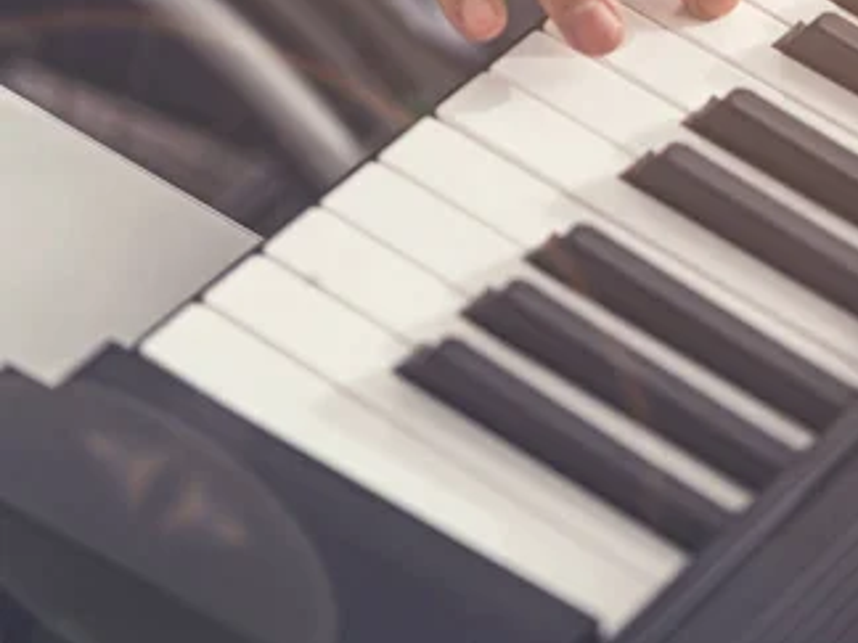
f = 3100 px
> Give the depth of the black key seen at column 565, row 443 relative to the camera.
Options: 132.0cm | 20.1cm | 70.5cm | 37.6cm
70.5cm
> Could you tell me how far apart the black key seen at column 565, row 443 and the white key seen at column 382, row 461 really are?
Options: 2.0cm | 1.0cm | 4.2cm | 8.6cm
4.2cm
> camera to the white key seen at column 382, row 461 distance pls
Options: 70.2cm | 16.4cm | 43.3cm | 26.6cm
70.2cm
> Q: distance between the spot at column 761, row 250 and the spot at column 650, row 422?
Options: 11.0cm | 3.3cm | 1.8cm | 6.0cm
6.0cm
> How long would a straight line from the spot at column 432, row 358 to the spot at column 684, row 64 be?
Options: 3.2cm | 24.1cm | 6.3cm | 12.3cm
12.3cm
